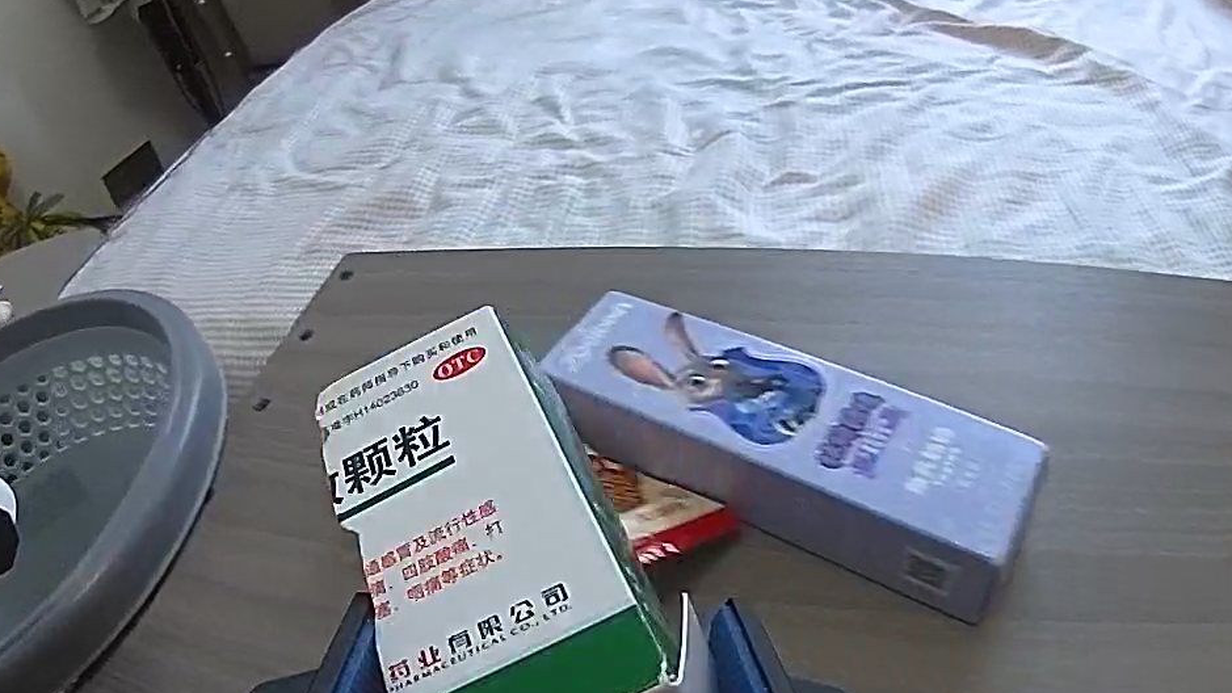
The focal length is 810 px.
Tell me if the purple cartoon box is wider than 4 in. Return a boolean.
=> False
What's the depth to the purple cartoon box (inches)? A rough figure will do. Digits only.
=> 8
